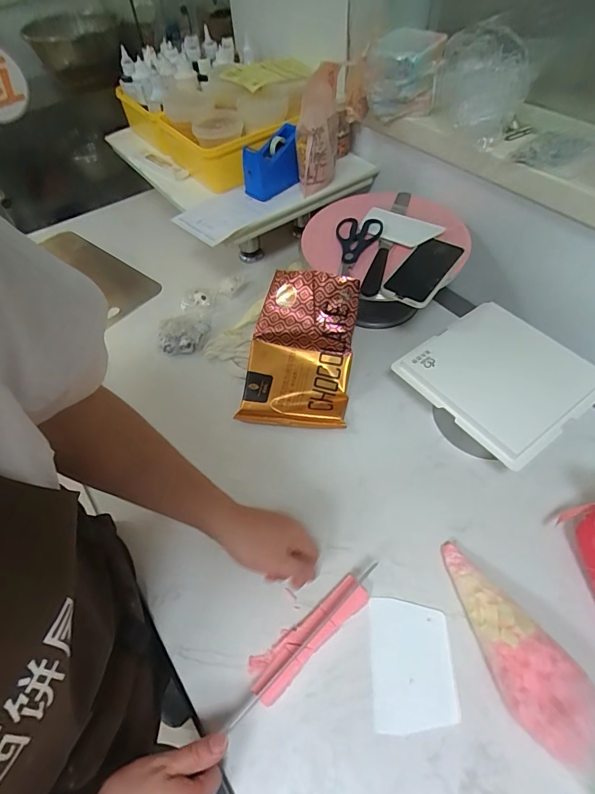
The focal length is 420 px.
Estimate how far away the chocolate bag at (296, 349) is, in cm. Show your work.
Edge pixels: (306, 269), (289, 426)
Real size across the line of sight ≈ 26.3 cm
Size in the image = √((306 − 289)² + (426 − 269)²) = 158 px
Distance = focal length × real size ÷ size in the image = 420 × 26.3 ÷ 158 = 69.9 cm
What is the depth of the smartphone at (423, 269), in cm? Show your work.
Edge pixels: (450, 243), (399, 301)
Real size across the line of sight ≈ 12.8 cm
Size in the image = √((450 − 399)² + (301 − 243)²) = 77 px
Distance = focal length × real size ÷ size in the image = 420 × 12.8 ÷ 77 = 69.8 cm
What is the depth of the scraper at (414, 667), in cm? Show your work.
Edge pixels: (396, 599), (402, 736)
Real size across the line of sight ≈ 16.3 cm
Size in the image = √((402 − 396)² + (736 − 599)²) = 137 px
Distance = focal length × real size ÷ size in the image = 420 × 16.3 ÷ 137 = 50.0 cm
